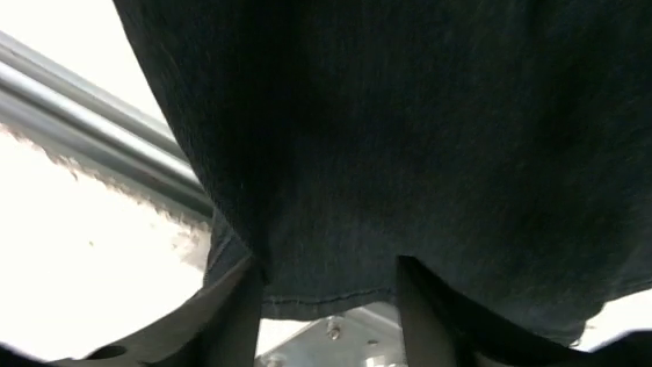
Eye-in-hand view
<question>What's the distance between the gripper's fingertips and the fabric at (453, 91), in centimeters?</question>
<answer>7.3</answer>
